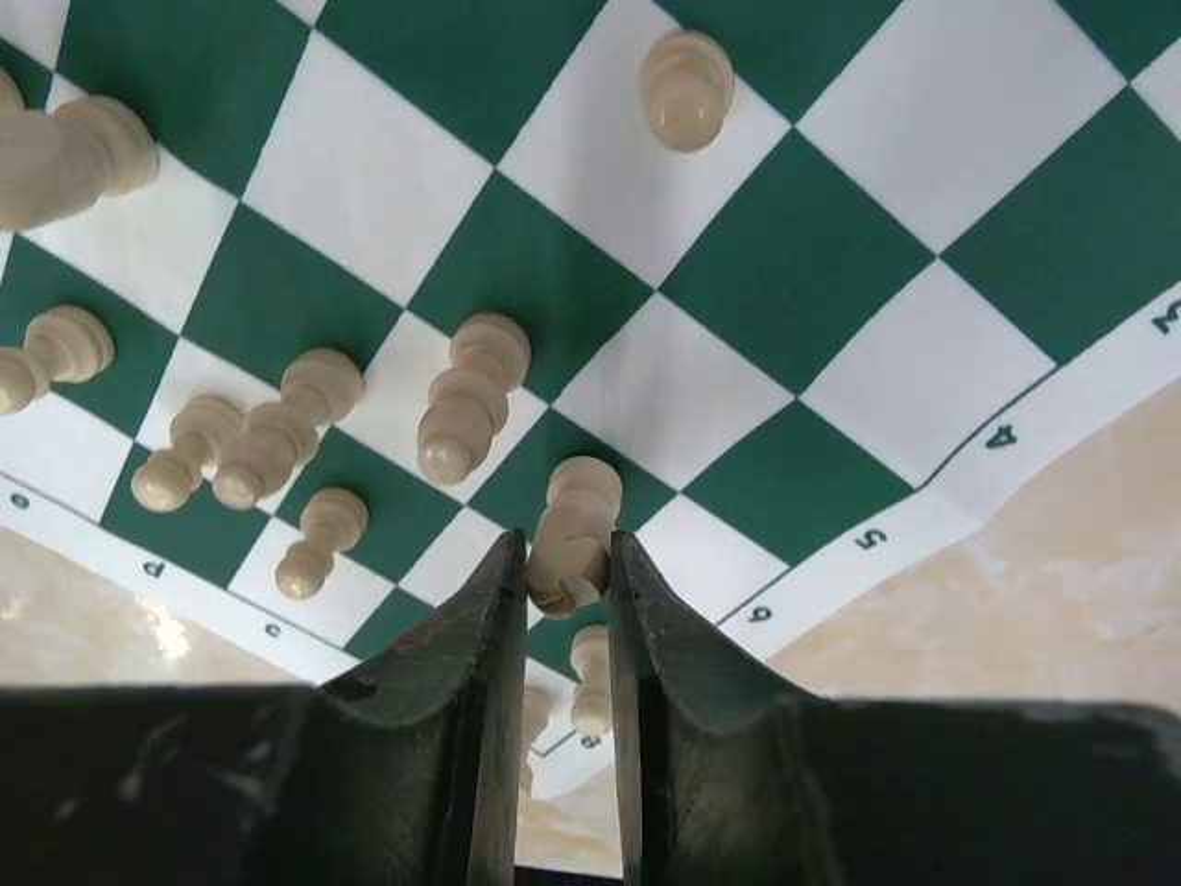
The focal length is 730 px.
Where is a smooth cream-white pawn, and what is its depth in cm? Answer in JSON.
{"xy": [489, 355], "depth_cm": 14.1}
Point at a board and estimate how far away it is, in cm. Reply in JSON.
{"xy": [825, 327], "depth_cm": 14.4}
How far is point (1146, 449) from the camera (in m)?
0.154
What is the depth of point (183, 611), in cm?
21.5
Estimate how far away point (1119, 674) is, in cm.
19.4
